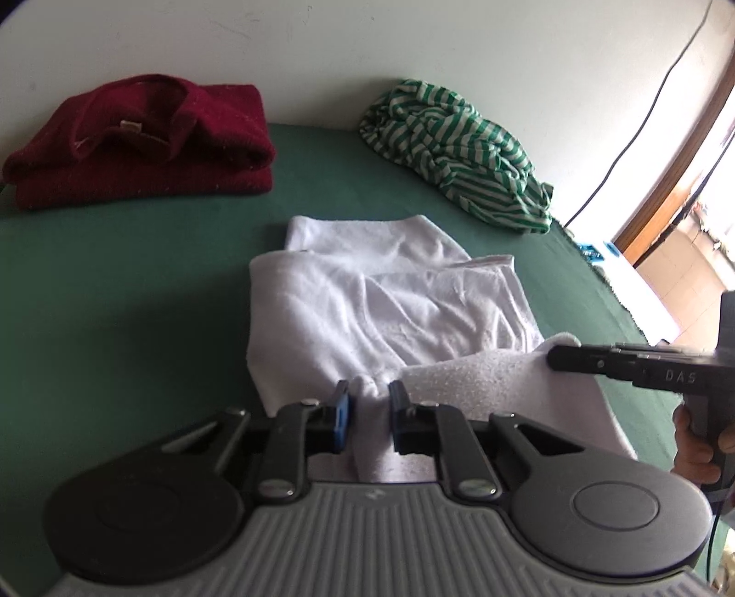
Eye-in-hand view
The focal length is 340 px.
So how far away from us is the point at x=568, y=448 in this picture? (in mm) Roughly 71 mm.
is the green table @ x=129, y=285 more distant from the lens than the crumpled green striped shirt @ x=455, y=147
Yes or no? No.
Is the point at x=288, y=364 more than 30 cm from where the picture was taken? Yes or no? No.
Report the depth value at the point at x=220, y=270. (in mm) 216 mm from the camera.
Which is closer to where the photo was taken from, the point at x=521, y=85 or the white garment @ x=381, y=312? the white garment @ x=381, y=312
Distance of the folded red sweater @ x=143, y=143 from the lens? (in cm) Looks like 19.9 cm.
